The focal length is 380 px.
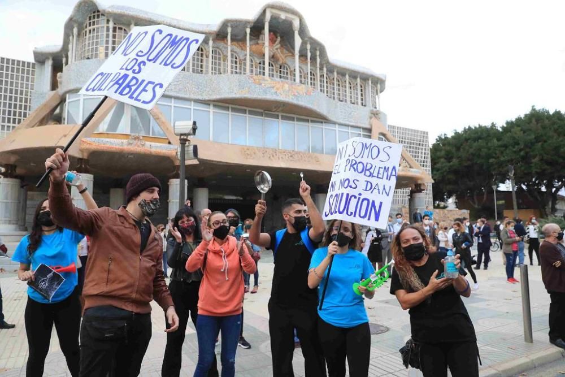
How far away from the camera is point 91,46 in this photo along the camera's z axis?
21.2m

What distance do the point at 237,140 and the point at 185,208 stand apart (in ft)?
61.5

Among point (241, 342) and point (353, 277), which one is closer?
point (353, 277)

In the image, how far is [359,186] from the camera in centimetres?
381

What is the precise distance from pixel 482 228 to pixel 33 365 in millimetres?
13325

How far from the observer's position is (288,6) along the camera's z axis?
932 inches

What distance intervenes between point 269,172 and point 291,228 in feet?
64.8

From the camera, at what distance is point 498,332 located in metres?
5.82

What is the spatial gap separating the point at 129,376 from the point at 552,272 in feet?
18.3

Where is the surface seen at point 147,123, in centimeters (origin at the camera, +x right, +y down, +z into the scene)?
(-730, -350, 2036)

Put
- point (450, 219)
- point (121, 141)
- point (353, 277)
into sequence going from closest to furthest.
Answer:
point (353, 277), point (121, 141), point (450, 219)

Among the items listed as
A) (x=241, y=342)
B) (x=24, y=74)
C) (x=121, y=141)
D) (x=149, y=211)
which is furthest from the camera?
(x=24, y=74)

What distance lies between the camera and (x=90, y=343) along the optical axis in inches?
94.3

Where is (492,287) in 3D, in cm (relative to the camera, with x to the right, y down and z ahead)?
(544, 257, 975)

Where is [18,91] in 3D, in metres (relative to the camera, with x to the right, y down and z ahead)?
(-15.77, -5.78, 22.58)

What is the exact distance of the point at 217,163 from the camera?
20.7m

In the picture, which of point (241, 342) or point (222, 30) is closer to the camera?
point (241, 342)

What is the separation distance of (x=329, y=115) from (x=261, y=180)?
22.6 metres

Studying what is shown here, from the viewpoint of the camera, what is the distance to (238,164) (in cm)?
2117

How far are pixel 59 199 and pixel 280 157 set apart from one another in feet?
67.7

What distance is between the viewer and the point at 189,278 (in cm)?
402

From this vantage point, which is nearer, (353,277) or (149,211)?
(149,211)

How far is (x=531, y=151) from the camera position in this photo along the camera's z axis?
36.8 metres
